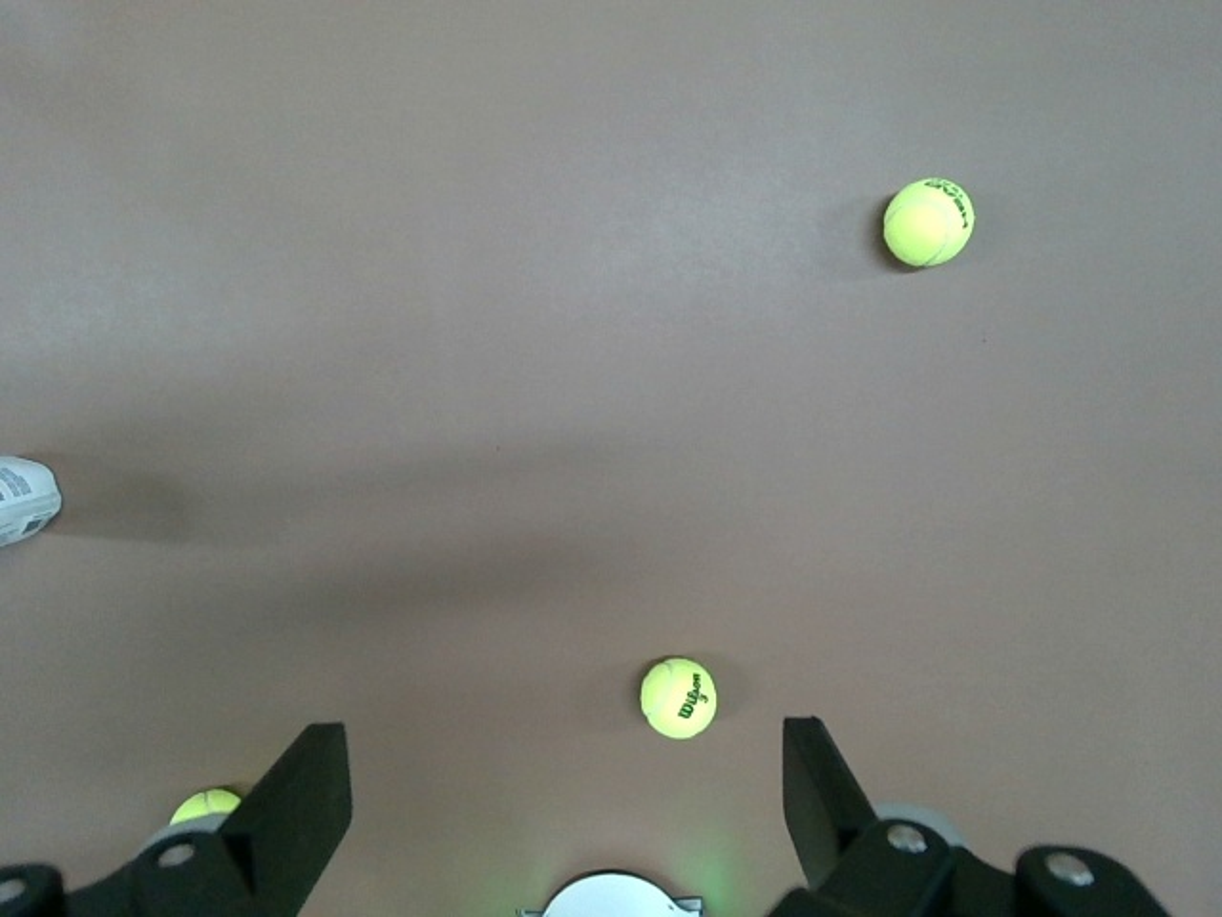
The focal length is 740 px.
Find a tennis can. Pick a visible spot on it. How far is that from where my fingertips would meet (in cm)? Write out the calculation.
Where the fingertips would meet: pixel (566, 730), depth ≈ 16.4 cm
Tennis can: pixel (25, 501), depth ≈ 61.7 cm
Ahead = object depth - fingertip depth = 61.7 - 16.4 = 45.3 cm
Right of the fingertips ≈ -48.6 cm
Down from the fingertips ≈ -2.6 cm
Straight-line distance = √(ahead² + right² + down²) = √(45.3² + (-48.6)² + (-2.6)²) = 66.5 cm
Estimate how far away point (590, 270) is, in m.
0.623
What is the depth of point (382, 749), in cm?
70.9
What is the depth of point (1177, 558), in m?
0.667
